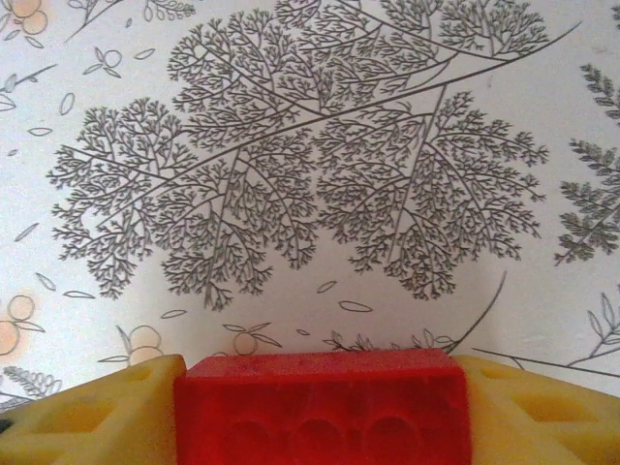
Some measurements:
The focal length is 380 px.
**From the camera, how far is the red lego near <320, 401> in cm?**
8.4 centimetres

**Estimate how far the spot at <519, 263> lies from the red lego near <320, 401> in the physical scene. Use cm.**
6.4 centimetres

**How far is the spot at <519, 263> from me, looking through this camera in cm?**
10.2 centimetres

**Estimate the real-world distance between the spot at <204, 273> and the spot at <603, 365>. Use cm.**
11.1 centimetres

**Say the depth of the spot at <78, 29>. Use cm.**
11.9 centimetres

